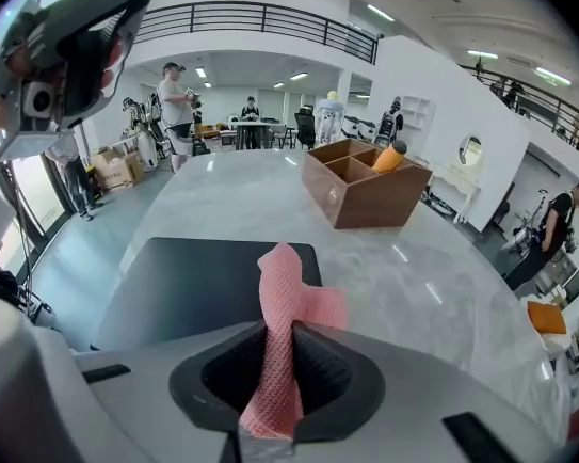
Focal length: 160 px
Input: Note to self: check how much farther the spot at pixel (187, 187) is from the camera than the pink cloth at (282, 299). I need it in m.
Output: approximately 0.230m
Input: Which of the spot at pixel (332, 109) and the spot at pixel (390, 136) is the camera farther from?
Output: the spot at pixel (390, 136)
Input: Which sits further from the lens, the spot at pixel (205, 201) or the spot at pixel (235, 276)?
Output: the spot at pixel (205, 201)
Input: how much further is the spot at pixel (208, 104) than the spot at pixel (172, 136) from the cam
I need it in m.
Output: approximately 2.169m
Input: Give an estimate of the distance between the pink cloth at (282, 299) and the spot at pixel (172, 136). I need it in m.
Output: approximately 1.987m
Input: distance from the spot at pixel (205, 201) to the spot at pixel (208, 104), in m?
Output: approximately 5.088m
